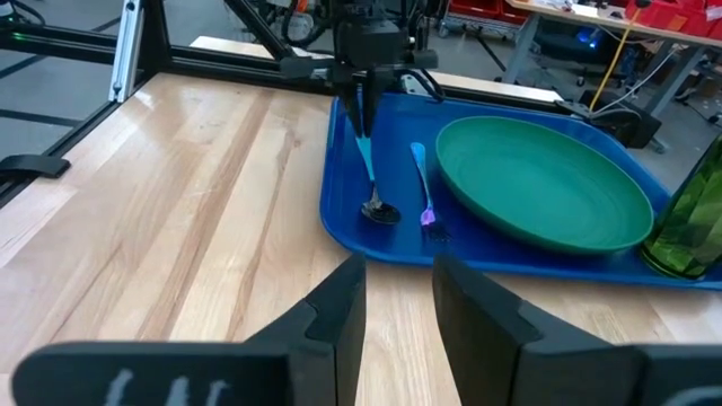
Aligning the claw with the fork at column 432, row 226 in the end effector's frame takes 6.1 cm right and 9.4 cm down.
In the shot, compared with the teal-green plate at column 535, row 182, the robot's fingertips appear lower.
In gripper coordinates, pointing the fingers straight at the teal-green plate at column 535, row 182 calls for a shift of 20.6 cm right and 7.7 cm down.
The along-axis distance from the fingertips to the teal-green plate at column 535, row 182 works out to 34.3 cm.
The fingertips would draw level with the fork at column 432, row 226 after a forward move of 24.6 cm.
